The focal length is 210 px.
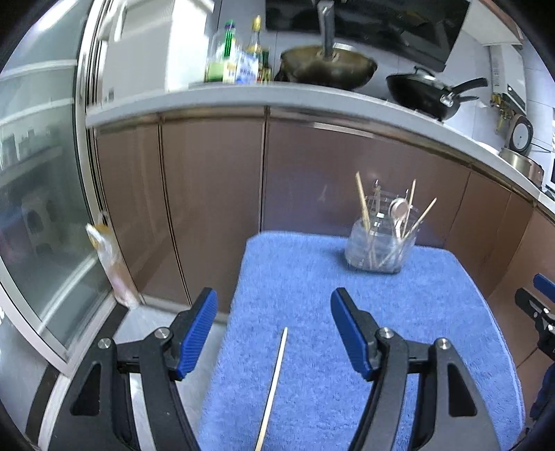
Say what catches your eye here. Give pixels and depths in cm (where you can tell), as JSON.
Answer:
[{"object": "wok", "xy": [327, 68], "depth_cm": 46.9}, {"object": "glass door", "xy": [38, 194]}, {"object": "clear utensil holder", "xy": [380, 246]}, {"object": "single chopstick", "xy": [272, 385], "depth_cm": 21.4}, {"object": "blue towel", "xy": [312, 294], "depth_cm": 35.8}, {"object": "black pan", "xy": [428, 93], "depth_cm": 45.3}]

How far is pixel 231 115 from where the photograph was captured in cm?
39.3

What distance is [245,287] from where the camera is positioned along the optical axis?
1.195 feet

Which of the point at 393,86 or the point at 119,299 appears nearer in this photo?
the point at 393,86

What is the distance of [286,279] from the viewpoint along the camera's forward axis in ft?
1.274

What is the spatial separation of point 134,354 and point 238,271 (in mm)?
558

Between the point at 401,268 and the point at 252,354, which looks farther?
the point at 401,268

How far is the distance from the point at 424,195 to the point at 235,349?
21.15 inches

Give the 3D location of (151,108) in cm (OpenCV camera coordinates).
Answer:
(-29.1, -29.4, 37.5)

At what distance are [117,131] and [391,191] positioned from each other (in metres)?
0.724

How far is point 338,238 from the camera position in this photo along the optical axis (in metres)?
0.515

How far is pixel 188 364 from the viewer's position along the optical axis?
67 millimetres

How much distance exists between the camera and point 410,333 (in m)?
0.276

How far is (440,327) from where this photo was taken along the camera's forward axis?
27.6 centimetres

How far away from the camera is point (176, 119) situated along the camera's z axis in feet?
1.308

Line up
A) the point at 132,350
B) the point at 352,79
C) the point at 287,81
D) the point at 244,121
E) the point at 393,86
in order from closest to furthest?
the point at 132,350, the point at 244,121, the point at 352,79, the point at 393,86, the point at 287,81

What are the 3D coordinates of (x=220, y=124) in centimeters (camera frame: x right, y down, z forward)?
(-11.7, -23.5, 40.4)

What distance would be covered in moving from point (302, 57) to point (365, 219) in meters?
0.499
